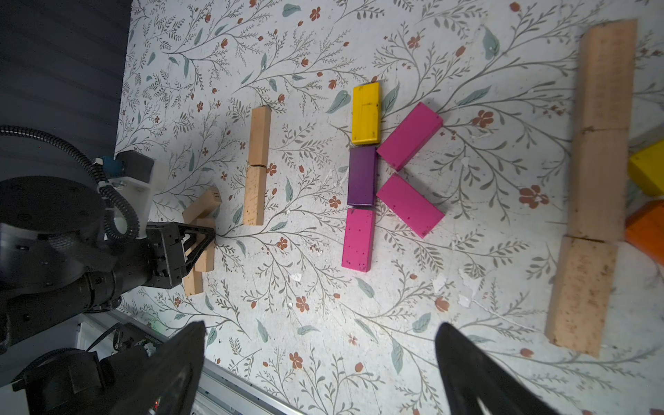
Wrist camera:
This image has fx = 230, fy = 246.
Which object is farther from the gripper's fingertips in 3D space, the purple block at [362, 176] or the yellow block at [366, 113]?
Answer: the yellow block
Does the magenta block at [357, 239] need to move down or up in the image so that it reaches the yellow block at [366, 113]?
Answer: up
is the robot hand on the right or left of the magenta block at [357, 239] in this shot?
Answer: left
